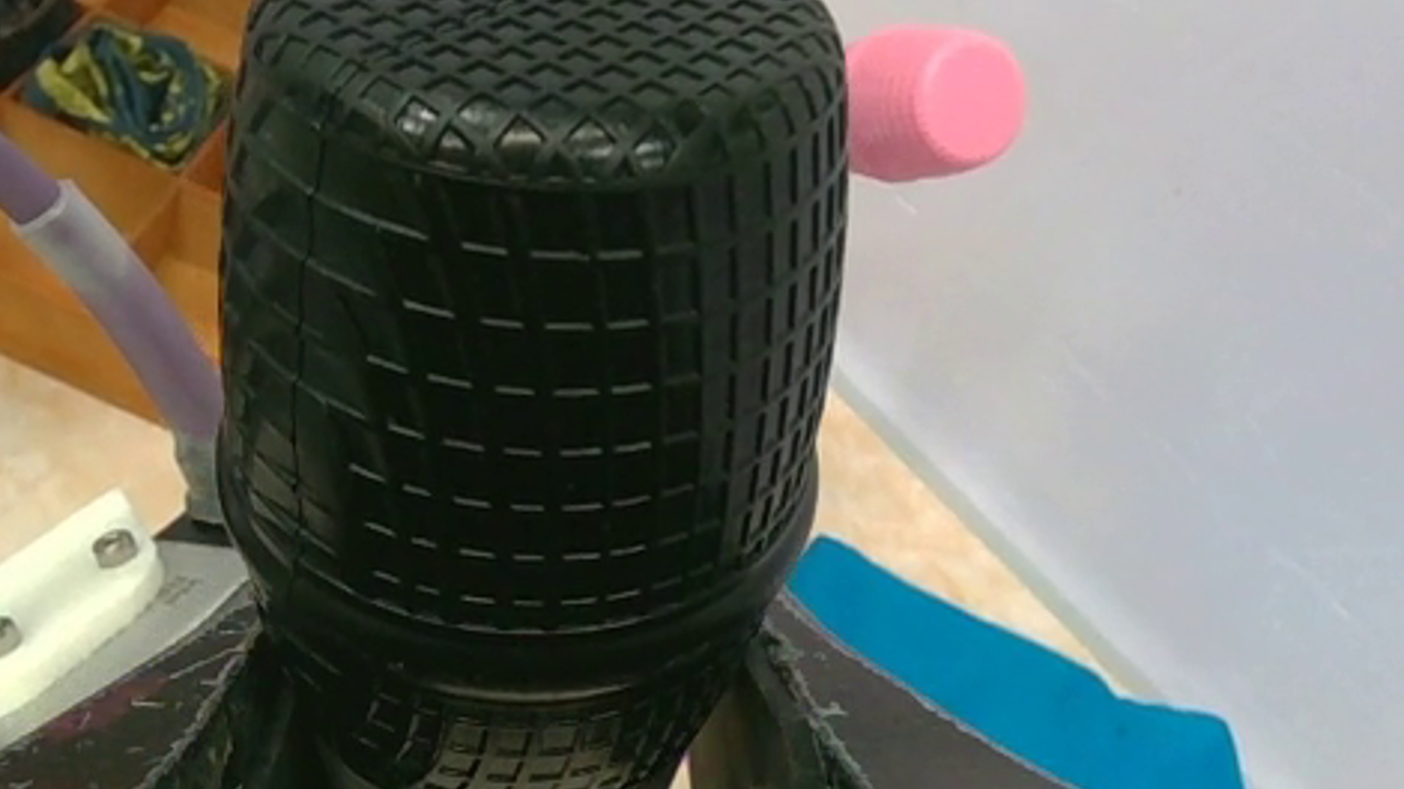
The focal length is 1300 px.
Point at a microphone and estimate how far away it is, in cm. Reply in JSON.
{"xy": [536, 177], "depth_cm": 7.4}
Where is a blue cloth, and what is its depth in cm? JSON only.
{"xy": [1133, 751], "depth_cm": 58.1}
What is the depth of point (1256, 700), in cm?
63.4
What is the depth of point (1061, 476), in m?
0.67
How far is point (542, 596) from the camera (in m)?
0.09
